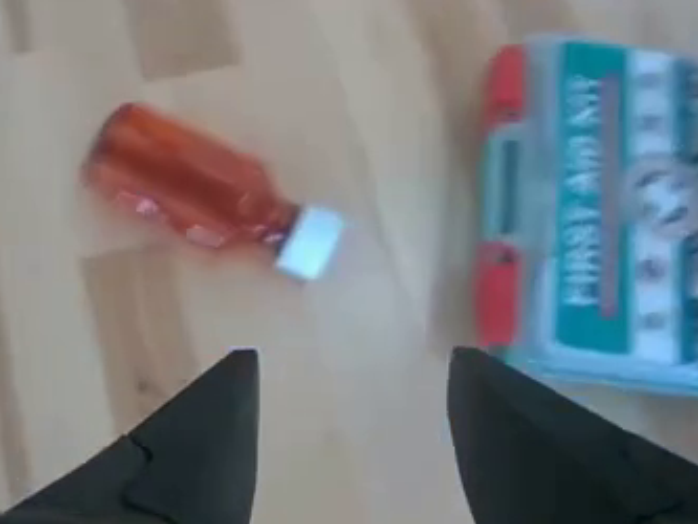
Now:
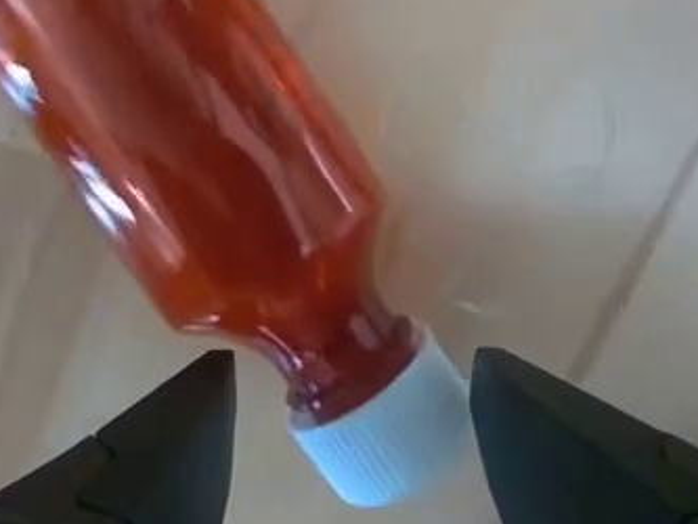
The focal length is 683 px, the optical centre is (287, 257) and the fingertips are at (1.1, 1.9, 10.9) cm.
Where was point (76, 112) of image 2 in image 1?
[157, 199]
